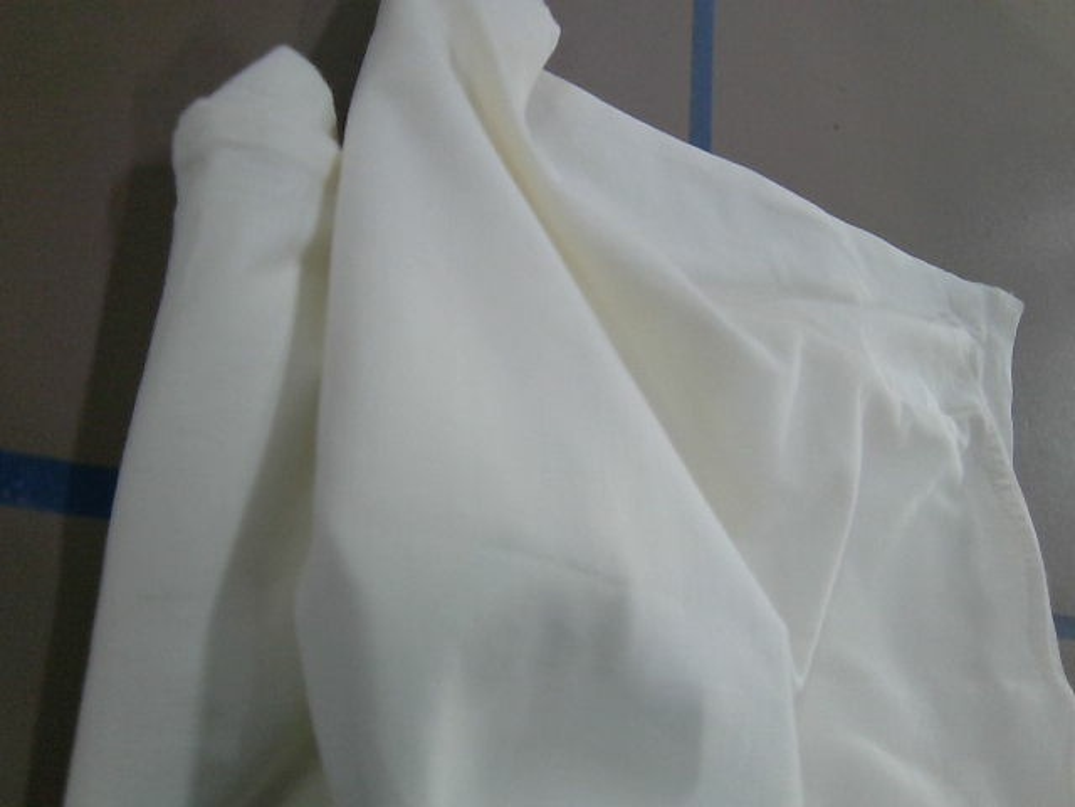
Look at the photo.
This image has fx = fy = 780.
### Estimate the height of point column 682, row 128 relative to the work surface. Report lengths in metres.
roughly 0.000 m

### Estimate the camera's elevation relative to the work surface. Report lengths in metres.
roughly 0.170 m

